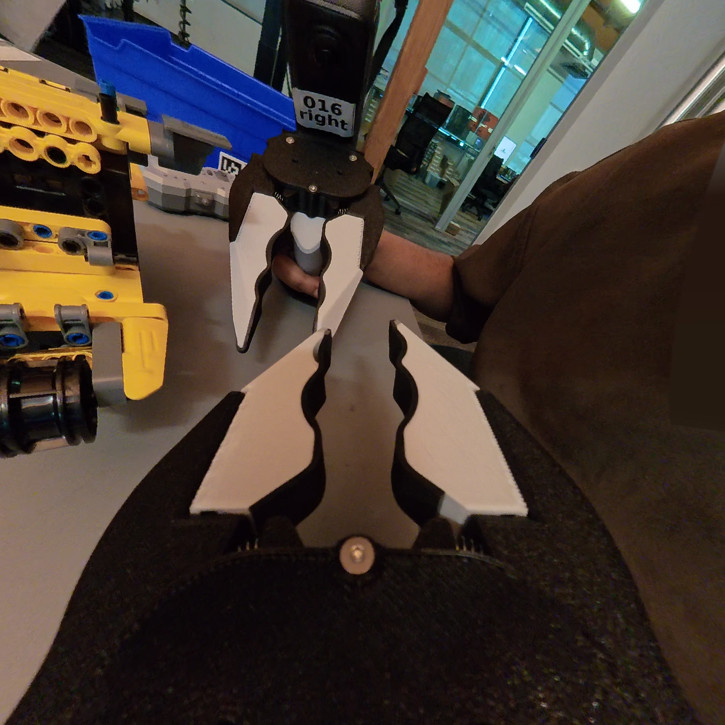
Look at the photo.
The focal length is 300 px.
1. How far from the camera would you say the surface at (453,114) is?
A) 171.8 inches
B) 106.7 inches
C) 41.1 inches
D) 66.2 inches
A) 171.8 inches
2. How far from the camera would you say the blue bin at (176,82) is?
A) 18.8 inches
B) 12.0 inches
B) 12.0 inches
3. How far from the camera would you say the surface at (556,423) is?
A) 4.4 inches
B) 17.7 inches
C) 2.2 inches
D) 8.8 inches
D) 8.8 inches
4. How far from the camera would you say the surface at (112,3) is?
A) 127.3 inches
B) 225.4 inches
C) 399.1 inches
A) 127.3 inches
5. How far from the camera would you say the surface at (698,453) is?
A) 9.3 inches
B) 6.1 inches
B) 6.1 inches
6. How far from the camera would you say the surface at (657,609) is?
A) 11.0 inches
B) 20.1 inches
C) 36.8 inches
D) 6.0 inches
D) 6.0 inches
